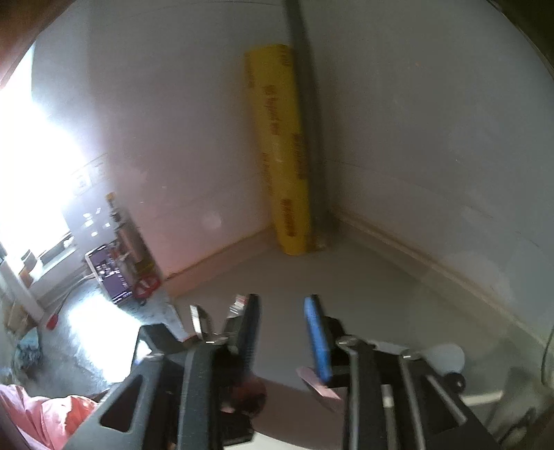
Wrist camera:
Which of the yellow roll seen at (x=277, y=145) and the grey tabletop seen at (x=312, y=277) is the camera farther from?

The grey tabletop is deeper.

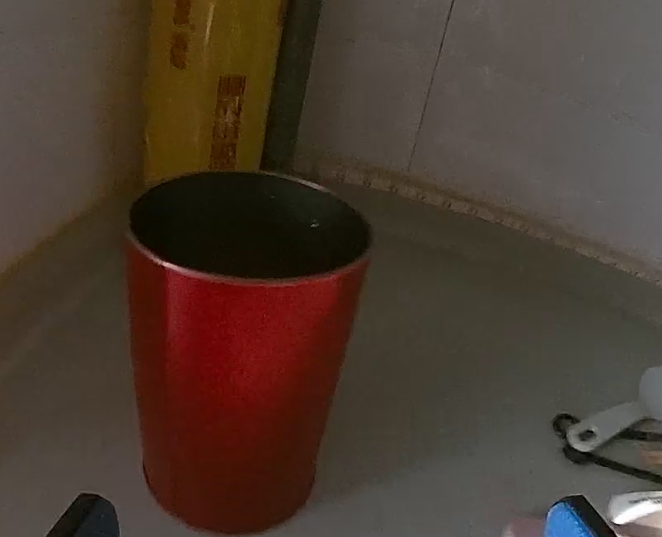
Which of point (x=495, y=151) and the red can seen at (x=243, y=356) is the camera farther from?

Point (x=495, y=151) is deeper.

